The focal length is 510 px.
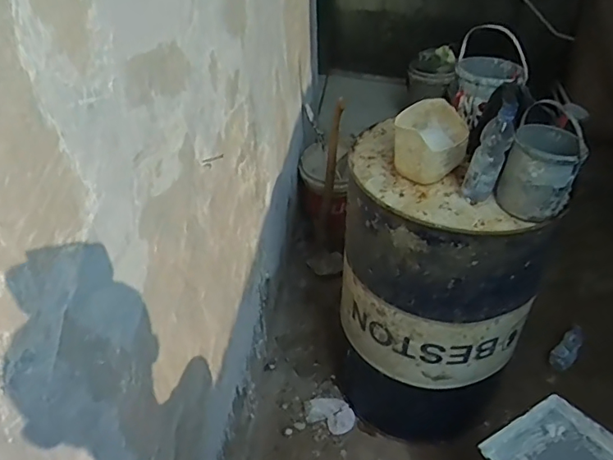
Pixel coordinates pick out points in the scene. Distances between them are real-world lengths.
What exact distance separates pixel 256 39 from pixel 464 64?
577 millimetres

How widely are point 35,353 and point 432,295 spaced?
3.137 feet

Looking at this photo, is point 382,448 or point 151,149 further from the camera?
point 382,448

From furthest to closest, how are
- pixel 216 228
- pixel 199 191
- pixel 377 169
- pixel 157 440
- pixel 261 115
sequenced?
1. pixel 261 115
2. pixel 377 169
3. pixel 216 228
4. pixel 199 191
5. pixel 157 440

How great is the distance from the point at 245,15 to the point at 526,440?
1.27m

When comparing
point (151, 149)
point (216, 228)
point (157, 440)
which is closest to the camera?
point (151, 149)

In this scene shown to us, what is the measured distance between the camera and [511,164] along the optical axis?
1158 mm

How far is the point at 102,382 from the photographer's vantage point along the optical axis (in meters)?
0.69

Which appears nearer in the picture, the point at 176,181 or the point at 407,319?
the point at 176,181

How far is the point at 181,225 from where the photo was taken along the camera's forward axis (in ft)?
3.11

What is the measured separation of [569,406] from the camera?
4.181ft

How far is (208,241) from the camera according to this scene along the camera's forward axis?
3.660 feet

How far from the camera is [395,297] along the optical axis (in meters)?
1.35

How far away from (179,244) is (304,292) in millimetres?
1466

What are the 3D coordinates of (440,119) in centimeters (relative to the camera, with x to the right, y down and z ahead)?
(35.9, -29.4, 134.7)

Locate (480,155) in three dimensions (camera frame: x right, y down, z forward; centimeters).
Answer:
(40.0, -17.0, 114.8)

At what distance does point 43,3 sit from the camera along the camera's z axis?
0.52 metres

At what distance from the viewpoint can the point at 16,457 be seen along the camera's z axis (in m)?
0.52

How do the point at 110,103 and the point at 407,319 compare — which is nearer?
the point at 110,103

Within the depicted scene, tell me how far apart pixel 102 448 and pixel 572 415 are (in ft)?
3.67

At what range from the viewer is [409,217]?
118.0 centimetres

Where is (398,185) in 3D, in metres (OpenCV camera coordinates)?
(0.238, -0.114, 1.300)

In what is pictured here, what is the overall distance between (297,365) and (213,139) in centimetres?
117.4
